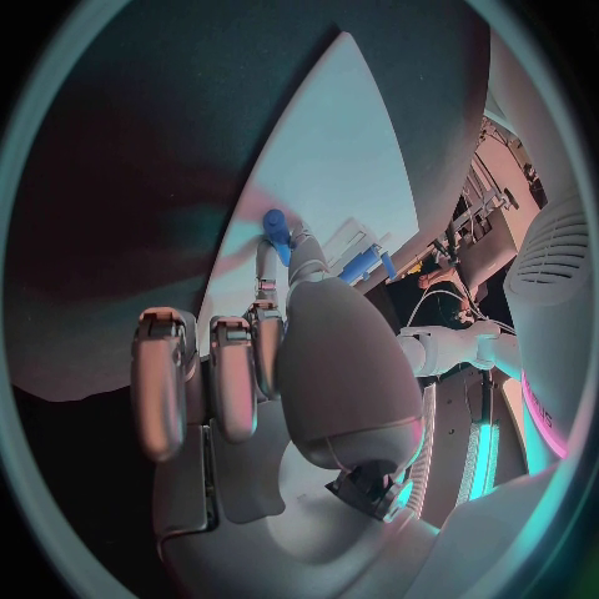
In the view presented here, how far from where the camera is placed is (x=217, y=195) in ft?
0.256

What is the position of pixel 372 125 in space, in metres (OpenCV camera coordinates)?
(0.046, -0.083, 0.073)

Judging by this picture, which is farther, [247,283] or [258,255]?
[247,283]

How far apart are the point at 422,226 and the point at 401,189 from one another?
0.790 ft

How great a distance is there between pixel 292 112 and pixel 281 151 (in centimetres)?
1.7

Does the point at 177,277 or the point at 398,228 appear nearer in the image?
the point at 177,277

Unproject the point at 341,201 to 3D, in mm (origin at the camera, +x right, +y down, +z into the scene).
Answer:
(37, -63, 124)

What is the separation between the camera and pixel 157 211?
2.53 inches

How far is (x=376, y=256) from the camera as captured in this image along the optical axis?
0.182m

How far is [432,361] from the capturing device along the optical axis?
1.056ft

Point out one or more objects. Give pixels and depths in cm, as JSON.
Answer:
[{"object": "board", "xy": [338, 150], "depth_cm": 8.3}]

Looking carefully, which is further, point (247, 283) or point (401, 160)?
point (247, 283)

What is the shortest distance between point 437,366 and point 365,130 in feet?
1.489

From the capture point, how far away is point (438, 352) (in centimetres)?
32.2

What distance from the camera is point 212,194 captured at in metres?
0.076

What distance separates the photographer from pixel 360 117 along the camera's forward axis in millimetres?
68

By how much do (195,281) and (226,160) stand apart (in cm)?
8.7

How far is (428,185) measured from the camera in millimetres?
161
